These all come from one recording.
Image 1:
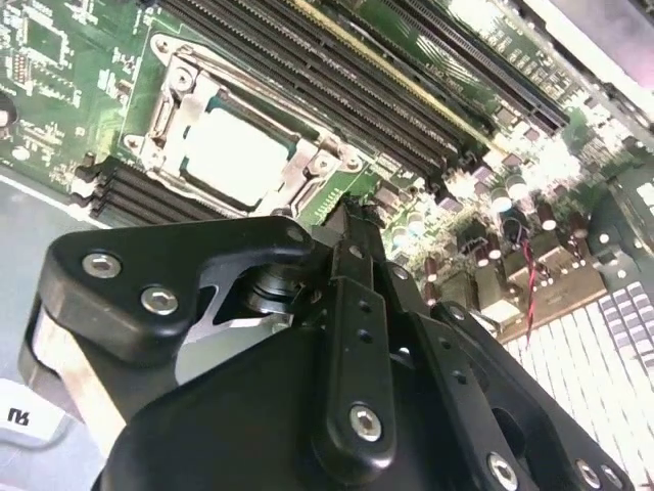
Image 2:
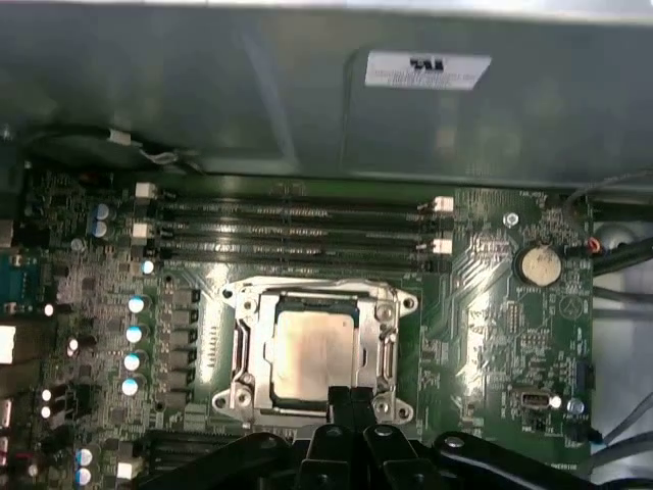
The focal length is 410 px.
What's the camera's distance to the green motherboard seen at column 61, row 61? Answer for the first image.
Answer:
Along the camera's viewing axis, the green motherboard seen at column 61, row 61 is 175mm out.
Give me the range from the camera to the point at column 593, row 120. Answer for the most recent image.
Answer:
The camera is separated from the point at column 593, row 120 by 126mm.
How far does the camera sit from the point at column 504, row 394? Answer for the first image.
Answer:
By my estimate, the point at column 504, row 394 is 95mm from the camera.
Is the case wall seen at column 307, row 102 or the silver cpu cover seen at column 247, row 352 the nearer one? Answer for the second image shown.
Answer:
For the case wall seen at column 307, row 102 versus the silver cpu cover seen at column 247, row 352, closer to the camera is the case wall.
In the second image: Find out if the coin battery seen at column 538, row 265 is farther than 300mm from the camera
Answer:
No
